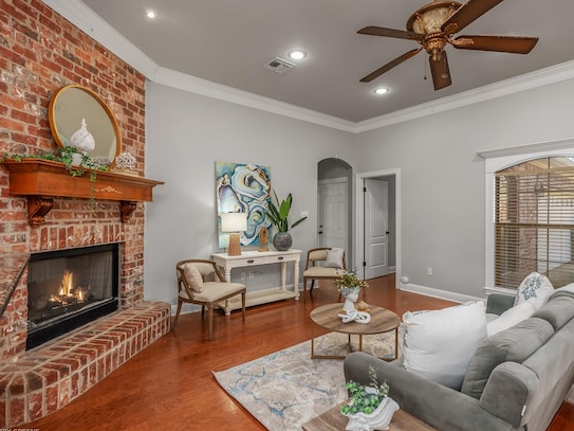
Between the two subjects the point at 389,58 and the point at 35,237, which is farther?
the point at 389,58

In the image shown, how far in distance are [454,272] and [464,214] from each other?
87cm

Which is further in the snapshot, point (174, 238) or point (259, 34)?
point (174, 238)

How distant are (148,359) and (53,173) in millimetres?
1715

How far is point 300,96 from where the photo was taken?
4608 mm

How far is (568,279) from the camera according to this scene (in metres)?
3.44

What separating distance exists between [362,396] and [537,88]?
431 cm

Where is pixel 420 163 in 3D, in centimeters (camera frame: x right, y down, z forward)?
(214, -83, 493)

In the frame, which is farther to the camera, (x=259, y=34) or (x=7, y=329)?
(x=259, y=34)

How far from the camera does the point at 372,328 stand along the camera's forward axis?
246 centimetres

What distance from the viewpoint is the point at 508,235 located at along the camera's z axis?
394 cm

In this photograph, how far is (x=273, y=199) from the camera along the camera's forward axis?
4920mm

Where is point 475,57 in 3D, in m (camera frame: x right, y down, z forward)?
(2.05, -1.71, 3.34)

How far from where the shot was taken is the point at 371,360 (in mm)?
1594

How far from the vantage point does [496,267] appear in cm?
405

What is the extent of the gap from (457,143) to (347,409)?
4337mm

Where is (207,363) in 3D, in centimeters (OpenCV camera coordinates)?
(-68, 129, 275)

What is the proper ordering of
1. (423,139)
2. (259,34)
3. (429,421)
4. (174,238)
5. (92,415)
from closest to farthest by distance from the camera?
(429,421)
(92,415)
(259,34)
(174,238)
(423,139)

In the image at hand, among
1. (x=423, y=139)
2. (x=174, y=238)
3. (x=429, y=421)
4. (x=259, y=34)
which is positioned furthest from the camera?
(x=423, y=139)

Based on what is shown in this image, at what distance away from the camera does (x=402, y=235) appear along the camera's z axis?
17.0 ft

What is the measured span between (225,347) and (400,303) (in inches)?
104

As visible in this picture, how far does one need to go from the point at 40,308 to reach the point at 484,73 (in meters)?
5.11

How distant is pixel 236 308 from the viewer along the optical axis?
414cm
